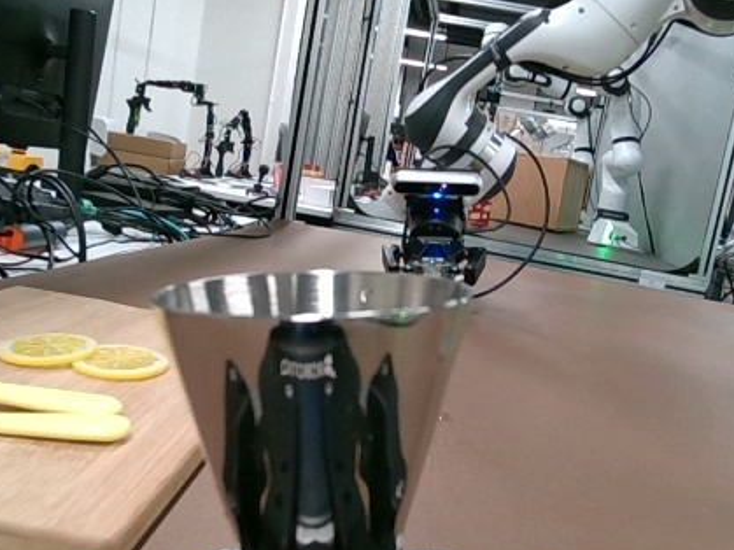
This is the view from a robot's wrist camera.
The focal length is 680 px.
The camera is separated from the spot at (293,232) by 142.4cm.
The camera is separated from the spot at (51,105) by 116.5cm.
The camera is separated from the spot at (402,458) by 9.7cm.
The camera is separated from the spot at (286,375) by 8.7cm.
The camera is separated from the spot at (181,396) by 40.0cm.
The camera is separated from the spot at (186,414) by 37.9cm.
The camera is separated from the spot at (482,303) by 96.5cm.
